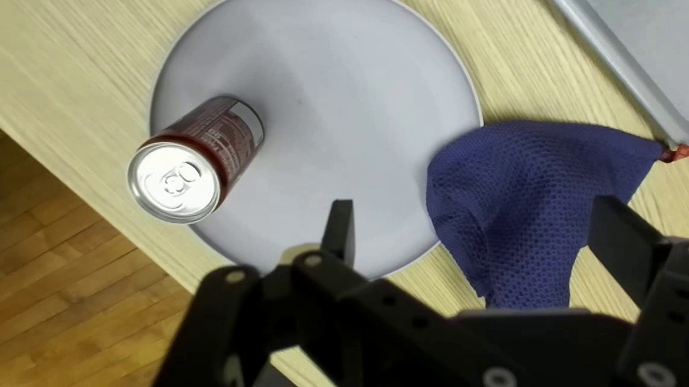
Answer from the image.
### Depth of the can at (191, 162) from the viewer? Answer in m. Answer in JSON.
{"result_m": 0.26}

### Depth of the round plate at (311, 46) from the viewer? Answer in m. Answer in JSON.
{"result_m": 0.33}

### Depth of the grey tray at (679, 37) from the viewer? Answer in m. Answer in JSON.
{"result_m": 0.34}

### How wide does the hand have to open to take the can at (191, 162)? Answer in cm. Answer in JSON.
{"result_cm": 6}

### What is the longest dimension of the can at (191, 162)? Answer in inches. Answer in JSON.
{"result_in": 4}

